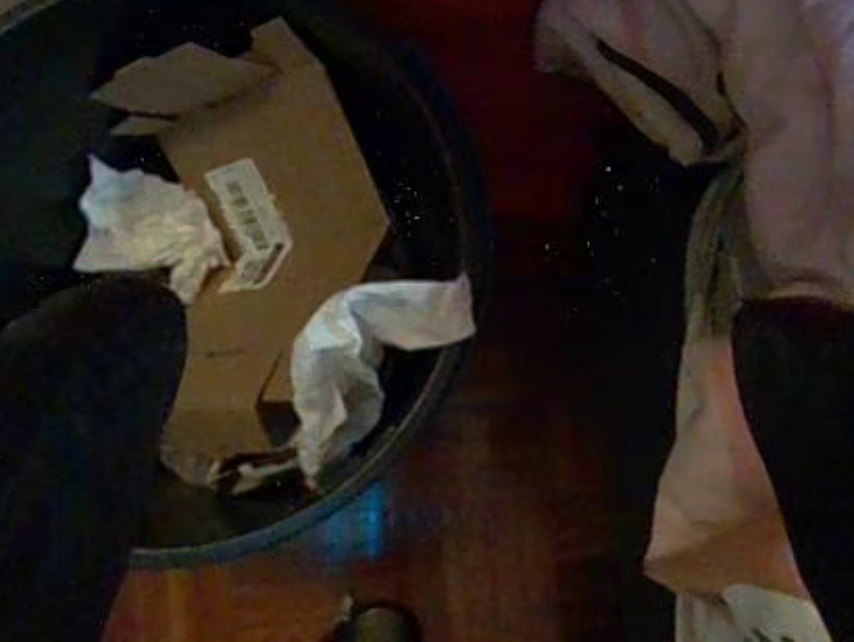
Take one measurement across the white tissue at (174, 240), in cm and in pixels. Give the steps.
True size: about 8.8 cm
Edge pixels: (82, 212), (225, 256)
Size in pixels = sqrt((225 - 82)^2 + (256 - 212)^2) = 150 px
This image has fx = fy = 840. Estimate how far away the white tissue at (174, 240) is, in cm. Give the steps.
Distance = focal length * true size / size in pixels = 840 * 8.8 / 150 = 49.3 cm
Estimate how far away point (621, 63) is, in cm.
37.4
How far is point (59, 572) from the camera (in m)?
0.069
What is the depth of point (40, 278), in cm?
48.0
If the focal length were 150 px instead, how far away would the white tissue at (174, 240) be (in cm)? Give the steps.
Distance = focal length * true size / size in pixels = 150 * 8.8 / 150 = 8.8 cm
